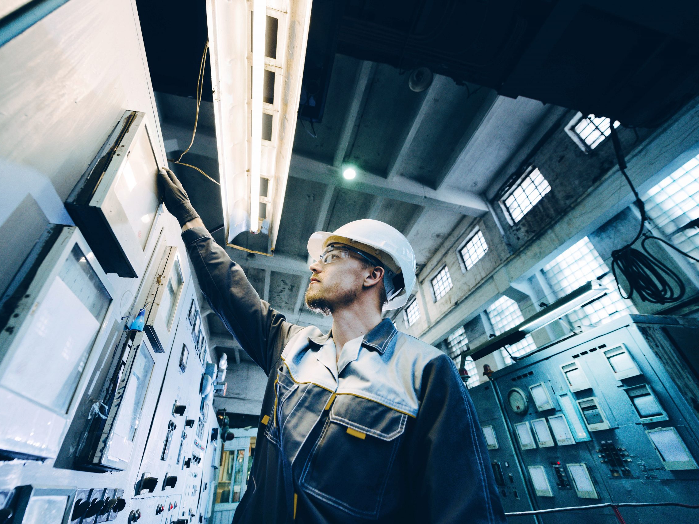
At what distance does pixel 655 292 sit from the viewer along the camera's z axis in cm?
385

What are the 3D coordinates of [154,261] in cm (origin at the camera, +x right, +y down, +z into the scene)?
(-132, -1, 204)

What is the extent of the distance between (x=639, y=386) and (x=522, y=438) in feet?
5.33

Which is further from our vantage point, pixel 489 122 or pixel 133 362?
pixel 489 122

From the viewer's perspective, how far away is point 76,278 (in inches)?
43.1

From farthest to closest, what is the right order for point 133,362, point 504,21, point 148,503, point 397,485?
point 504,21 > point 148,503 > point 133,362 > point 397,485

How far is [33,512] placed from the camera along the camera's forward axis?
3.19ft

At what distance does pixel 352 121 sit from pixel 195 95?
241cm

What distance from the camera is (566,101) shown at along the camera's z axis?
4.14 metres

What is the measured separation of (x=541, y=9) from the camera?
11.3ft

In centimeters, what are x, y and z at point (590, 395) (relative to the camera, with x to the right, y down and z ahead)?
(260, 145, 335)

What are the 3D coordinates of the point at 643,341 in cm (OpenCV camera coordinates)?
(284, 76, 301)

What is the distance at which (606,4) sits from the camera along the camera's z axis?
10.3 ft

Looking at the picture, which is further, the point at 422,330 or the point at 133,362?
the point at 422,330

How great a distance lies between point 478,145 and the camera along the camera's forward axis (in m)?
6.20

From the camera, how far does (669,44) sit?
372cm

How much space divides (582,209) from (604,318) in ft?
5.53

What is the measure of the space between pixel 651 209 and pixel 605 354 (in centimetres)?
240

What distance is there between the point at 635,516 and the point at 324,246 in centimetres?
366

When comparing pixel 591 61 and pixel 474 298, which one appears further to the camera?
pixel 474 298

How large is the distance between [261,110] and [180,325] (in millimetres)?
2240

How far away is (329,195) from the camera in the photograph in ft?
20.7

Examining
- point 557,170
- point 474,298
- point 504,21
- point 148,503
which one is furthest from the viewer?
point 474,298
